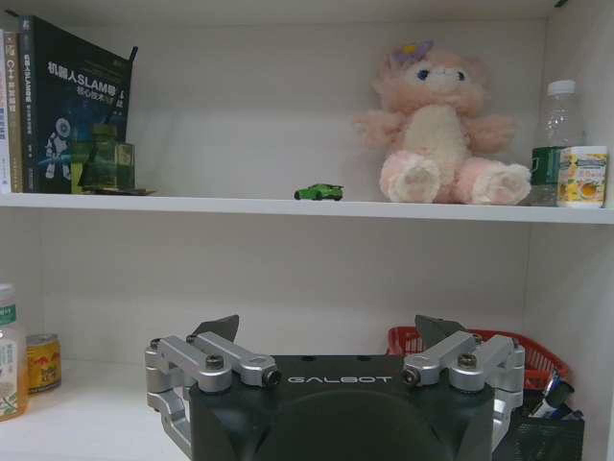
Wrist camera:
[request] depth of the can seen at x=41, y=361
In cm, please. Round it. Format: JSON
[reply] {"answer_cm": 64}
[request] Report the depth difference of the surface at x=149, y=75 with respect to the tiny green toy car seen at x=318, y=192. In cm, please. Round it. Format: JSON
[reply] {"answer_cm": 19}
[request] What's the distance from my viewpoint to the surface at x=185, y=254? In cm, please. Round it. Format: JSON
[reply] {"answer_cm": 75}
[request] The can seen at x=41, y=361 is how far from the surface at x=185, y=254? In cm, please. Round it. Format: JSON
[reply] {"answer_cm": 30}
